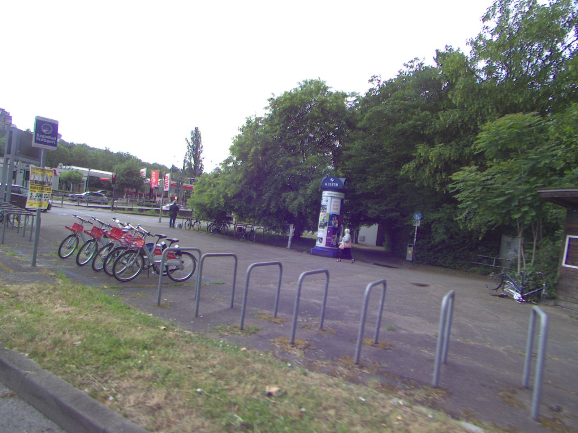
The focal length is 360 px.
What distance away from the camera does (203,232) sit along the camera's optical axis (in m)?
23.4

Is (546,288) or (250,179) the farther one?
(250,179)

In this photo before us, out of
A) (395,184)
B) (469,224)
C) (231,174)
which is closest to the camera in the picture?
(469,224)

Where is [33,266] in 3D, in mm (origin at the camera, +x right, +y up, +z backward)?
(-5382, -1016, -7207)

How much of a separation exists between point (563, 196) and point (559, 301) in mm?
2621

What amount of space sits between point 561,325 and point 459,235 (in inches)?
478

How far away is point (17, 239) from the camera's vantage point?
10779mm

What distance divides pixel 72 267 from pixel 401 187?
57.3ft

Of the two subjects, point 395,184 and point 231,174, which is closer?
point 395,184

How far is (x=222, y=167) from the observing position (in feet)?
74.2

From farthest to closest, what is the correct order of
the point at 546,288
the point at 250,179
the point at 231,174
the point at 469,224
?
the point at 231,174, the point at 250,179, the point at 469,224, the point at 546,288

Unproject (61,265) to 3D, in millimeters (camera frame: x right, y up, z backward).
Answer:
(-5261, -1075, -7943)

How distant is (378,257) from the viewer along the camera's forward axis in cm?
2272

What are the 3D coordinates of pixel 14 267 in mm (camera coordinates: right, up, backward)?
(-5584, -990, -6933)

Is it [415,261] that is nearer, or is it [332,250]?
[332,250]

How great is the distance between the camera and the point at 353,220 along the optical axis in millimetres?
29794

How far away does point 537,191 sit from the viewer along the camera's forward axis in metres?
10.6

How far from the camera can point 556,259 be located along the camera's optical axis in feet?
32.7

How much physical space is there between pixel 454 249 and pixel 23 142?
21.5 metres

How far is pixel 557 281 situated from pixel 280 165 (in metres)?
15.0

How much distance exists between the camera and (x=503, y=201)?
1005 centimetres

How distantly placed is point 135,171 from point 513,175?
58495 mm

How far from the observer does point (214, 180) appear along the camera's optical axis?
2540 centimetres
